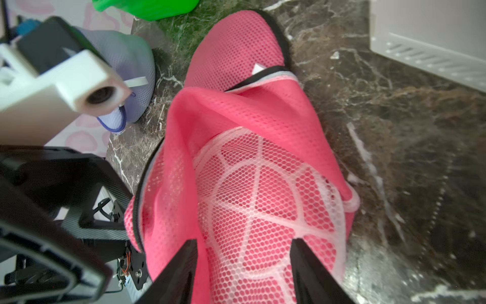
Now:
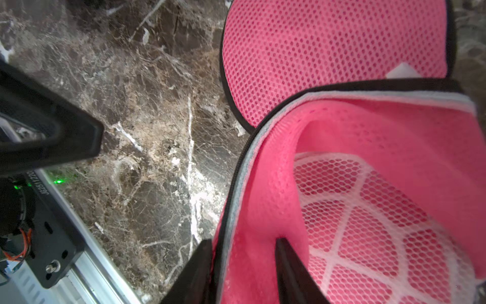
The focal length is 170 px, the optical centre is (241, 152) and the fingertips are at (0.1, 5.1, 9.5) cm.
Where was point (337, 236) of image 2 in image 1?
[253, 193]
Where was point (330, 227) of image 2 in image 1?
[249, 187]
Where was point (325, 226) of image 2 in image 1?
[246, 186]
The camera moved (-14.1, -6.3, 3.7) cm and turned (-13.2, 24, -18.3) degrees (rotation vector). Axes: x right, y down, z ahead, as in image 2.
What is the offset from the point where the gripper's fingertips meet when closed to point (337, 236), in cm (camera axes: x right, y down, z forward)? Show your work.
Same point in image 1: (253, 193)
Lens distortion: small
Corrected for the turn = (253, 193) rotated by (13.2, -24, 18.3) degrees = (173, 145)
Parallax in x = 173 - 337 = -164 px
Pixels from centre = 173 - 241 = -68 px
Depth = (focal length * move right - pixels from centre * move ahead) / parallax = (170 * (-14.1) - (-68) * 3.7) / (-164) = (-2397 - (-251.6)) / (-164) = -2145.4 / (-164) = 13.1 cm
Right of the camera ≈ 7.4 cm
Down from the camera ≈ 6.0 cm
From the fingertips = (right, down, depth) - fingertips = (7.4, 6.0, 13.1) - (0.1, 5.1, 9.5) = (7.3, 0.9, 3.6) cm
Is that point where the fingertips would close? no
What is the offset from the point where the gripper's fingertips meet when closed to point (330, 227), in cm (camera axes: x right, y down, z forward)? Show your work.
Same point in image 1: (249, 187)
Lens distortion: small
Corrected for the turn = (249, 187) rotated by (13.2, -24, 18.3) degrees = (170, 137)
Parallax in x = 170 - 330 = -160 px
Pixels from centre = 170 - 241 = -71 px
Depth = (focal length * move right - pixels from centre * move ahead) / parallax = (170 * (-14.1) - (-71) * 3.7) / (-160) = (-2397 - (-262.7)) / (-160) = -2134.3 / (-160) = 13.3 cm
Right of the camera ≈ 6.9 cm
Down from the camera ≈ 5.5 cm
From the fingertips = (right, down, depth) - fingertips = (6.9, 5.5, 13.3) - (0.1, 5.1, 9.5) = (6.8, 0.4, 3.8) cm
Is that point where the fingertips would close? no
